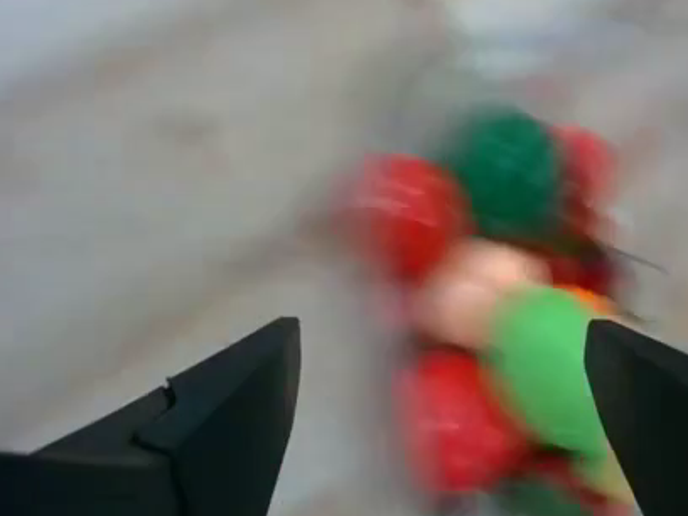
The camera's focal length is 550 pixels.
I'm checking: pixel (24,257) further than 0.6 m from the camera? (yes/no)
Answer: no
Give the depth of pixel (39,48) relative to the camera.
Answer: Around 23.5 cm.
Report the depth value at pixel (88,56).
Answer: Roughly 24.0 cm from the viewpoint.
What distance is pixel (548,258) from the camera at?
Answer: It's roughly 26.6 cm from the lens.
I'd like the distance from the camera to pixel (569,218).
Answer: Somewhere near 27.0 cm.
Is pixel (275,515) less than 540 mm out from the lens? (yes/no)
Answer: yes
